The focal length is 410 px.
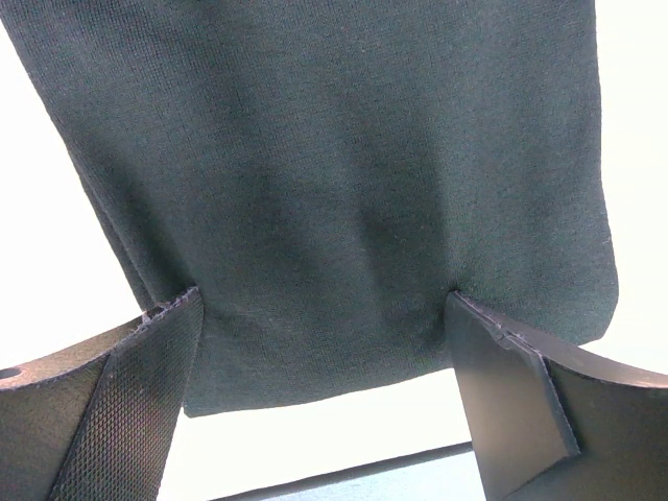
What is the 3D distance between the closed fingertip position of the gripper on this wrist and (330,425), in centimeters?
6.0

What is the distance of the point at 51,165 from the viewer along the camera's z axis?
133mm

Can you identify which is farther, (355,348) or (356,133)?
(355,348)

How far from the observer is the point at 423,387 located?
166 mm

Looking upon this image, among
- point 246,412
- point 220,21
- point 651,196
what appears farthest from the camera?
point 246,412

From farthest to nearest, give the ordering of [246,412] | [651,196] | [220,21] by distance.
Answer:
[246,412] > [651,196] > [220,21]

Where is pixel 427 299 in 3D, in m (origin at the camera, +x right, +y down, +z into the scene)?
(0.033, 0.016, 0.144)

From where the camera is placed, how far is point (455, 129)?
0.121 m

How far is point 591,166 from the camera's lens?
0.432ft

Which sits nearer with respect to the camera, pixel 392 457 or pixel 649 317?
pixel 649 317

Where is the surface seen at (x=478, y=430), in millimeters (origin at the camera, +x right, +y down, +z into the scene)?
(42, 52, 120)

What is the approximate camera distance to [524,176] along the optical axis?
0.437ft

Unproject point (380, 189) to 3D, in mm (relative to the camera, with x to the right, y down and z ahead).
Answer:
(14, -20, 128)

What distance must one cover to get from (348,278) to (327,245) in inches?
0.55

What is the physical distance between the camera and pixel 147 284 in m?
0.133

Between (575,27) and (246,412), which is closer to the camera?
(575,27)

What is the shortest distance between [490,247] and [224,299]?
92 mm

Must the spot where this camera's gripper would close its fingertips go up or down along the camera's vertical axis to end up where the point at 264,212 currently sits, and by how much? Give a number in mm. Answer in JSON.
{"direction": "up", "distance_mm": 31}

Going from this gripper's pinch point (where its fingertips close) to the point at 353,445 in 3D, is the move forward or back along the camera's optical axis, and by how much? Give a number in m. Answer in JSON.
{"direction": "forward", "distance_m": 0.027}

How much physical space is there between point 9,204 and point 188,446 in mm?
117

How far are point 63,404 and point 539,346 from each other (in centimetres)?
9.9

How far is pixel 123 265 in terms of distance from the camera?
134 millimetres

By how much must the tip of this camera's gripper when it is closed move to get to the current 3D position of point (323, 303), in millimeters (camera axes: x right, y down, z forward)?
(-1, -1, -9)

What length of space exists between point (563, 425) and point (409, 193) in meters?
0.075

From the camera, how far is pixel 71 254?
0.144m

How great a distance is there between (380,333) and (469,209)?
5.3 cm

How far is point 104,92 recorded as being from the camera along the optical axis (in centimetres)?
10.8
